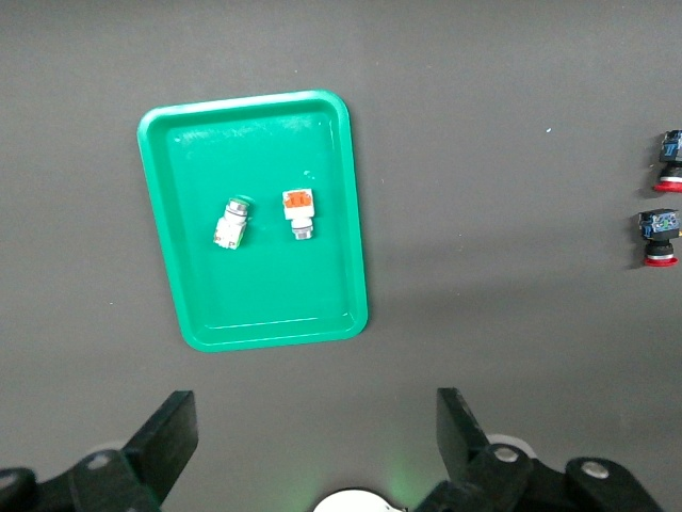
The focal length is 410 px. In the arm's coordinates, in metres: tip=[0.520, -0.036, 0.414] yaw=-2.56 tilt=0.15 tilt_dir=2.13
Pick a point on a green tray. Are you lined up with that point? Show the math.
Green tray: at (280, 290)
Where the gripper would land: (337, 235)
Error right in the picture ≈ -0.083 m
Error up in the picture ≈ -0.079 m
Picture right, in the arm's axes = (cos(yaw), sin(yaw)) = (cos(-2.56), sin(-2.56)) = (-0.836, -0.549)
Picture up, in the arm's axes = (-sin(yaw), cos(yaw)) = (0.549, -0.836)
Move = error right × picture right + error up × picture up = -0.083 × (-0.836, -0.549) + (-0.079) × (0.549, -0.836) = (0.026, 0.112) m
New position = tip + move = (0.520, -0.036) + (0.026, 0.112) = (0.546, 0.076) m
Length of the move = √(0.026² + 0.112²) = 0.115 m
Lined up (within 0.02 m)? 0.115 ≥ 0.02, so no
